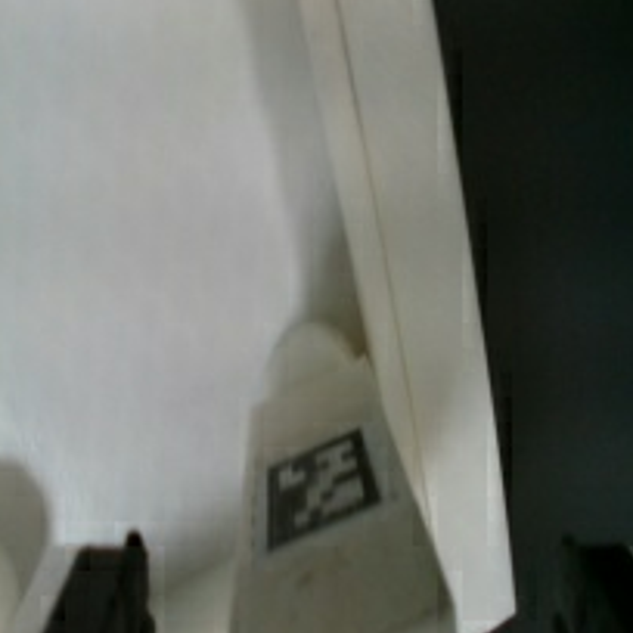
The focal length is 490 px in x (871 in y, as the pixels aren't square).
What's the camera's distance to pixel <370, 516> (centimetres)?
8.2 cm
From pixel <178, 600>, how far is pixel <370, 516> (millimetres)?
92 mm
